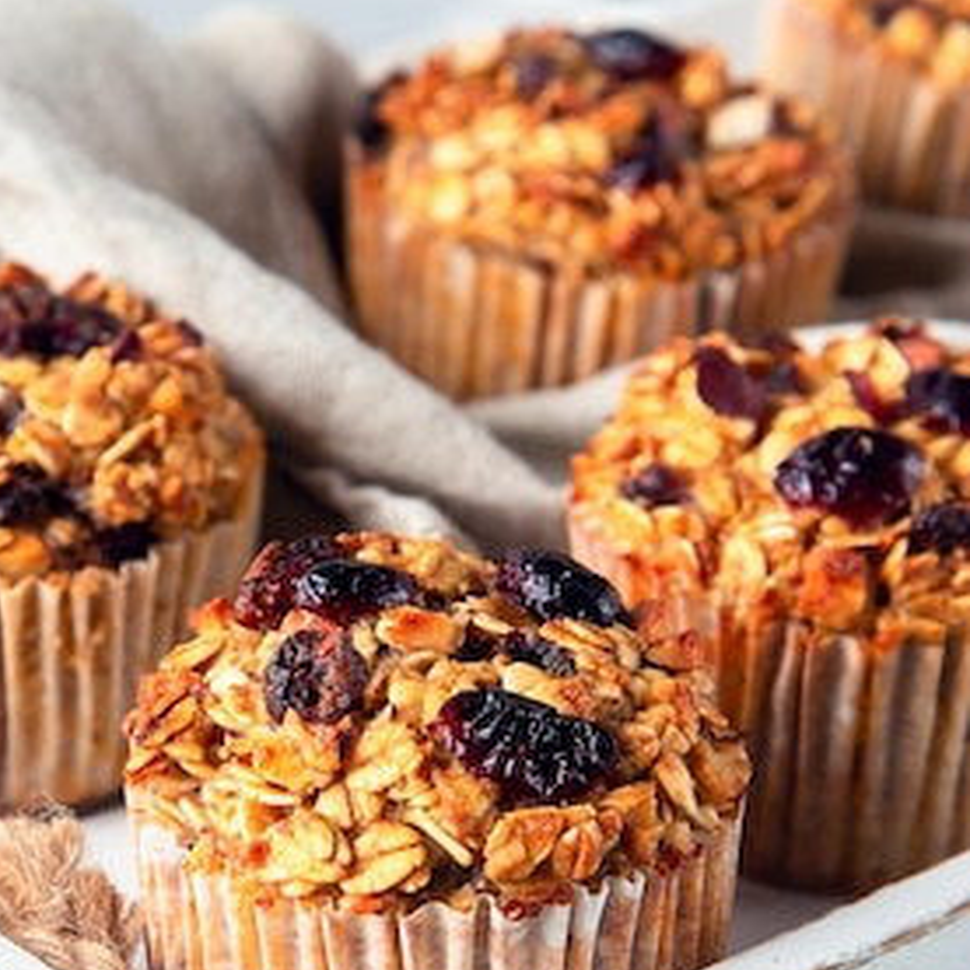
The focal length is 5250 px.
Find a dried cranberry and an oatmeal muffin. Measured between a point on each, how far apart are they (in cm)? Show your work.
Dried cranberry: pixel (527, 747), depth: about 58.8 cm
Oatmeal muffin: pixel (421, 821), depth: about 58.5 cm
Offset across the image: about 1.4 cm
Depth offset = 58.8 - 58.5 = 0.3 cm
Straight-line distance = sqrt(offset across the image^2 + depth offset^2) = sqrt(1.4^2 + 0.3^2) = 1.4 cm
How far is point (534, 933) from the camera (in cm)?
58.6
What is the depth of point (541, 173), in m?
0.737
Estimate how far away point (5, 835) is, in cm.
63.2
